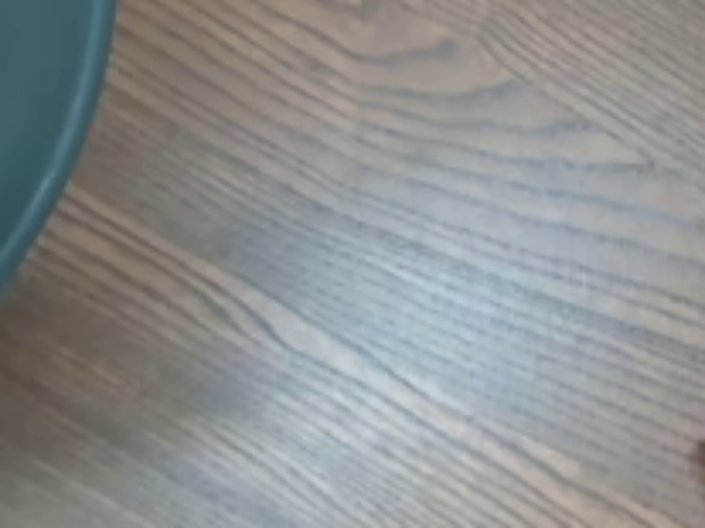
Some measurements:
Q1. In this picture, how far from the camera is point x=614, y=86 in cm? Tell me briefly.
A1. Roughly 45.1 cm.

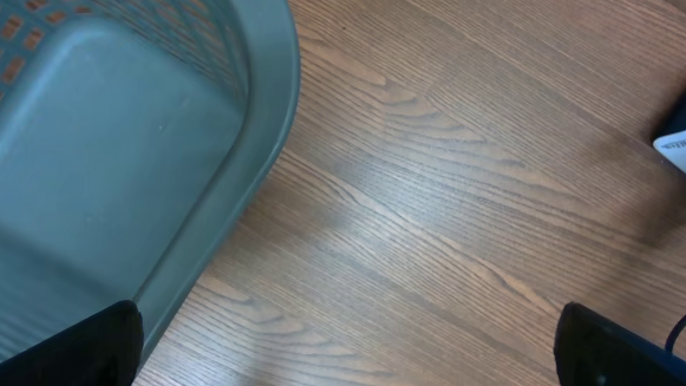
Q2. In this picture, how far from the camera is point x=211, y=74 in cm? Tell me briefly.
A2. Roughly 34.7 cm.

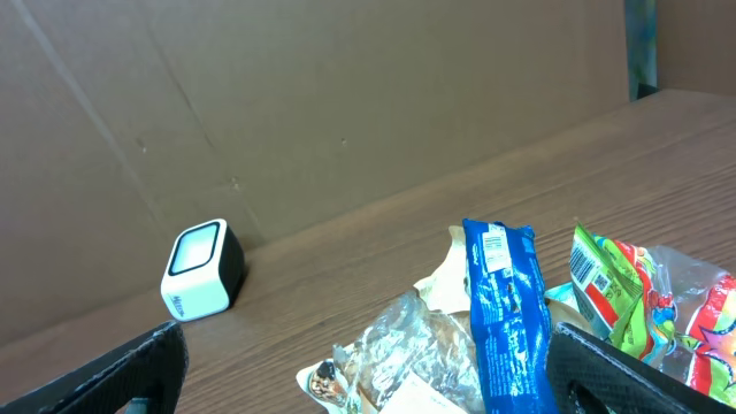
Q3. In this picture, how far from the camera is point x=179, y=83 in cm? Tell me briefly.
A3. Roughly 55.9 cm.

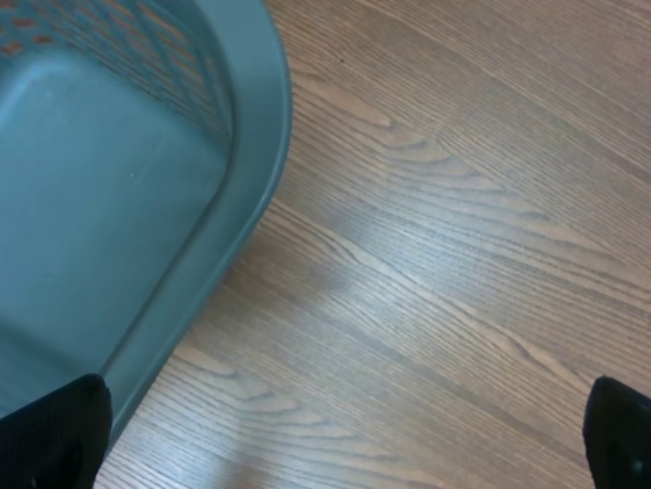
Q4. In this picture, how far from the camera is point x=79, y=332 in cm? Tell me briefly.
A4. Roughly 41.5 cm.

